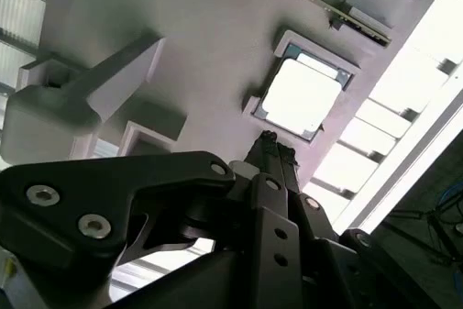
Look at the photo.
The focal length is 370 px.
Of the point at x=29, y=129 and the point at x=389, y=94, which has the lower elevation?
The point at x=389, y=94.
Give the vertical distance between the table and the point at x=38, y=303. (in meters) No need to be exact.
0.21 m.
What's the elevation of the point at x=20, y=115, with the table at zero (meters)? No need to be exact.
0.14 m.
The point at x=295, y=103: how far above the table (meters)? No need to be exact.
0.02 m.
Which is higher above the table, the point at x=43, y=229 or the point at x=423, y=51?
The point at x=43, y=229.
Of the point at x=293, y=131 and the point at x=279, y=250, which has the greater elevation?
The point at x=279, y=250.
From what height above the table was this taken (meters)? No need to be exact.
0.25 m.
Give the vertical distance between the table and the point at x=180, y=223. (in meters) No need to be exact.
0.17 m.
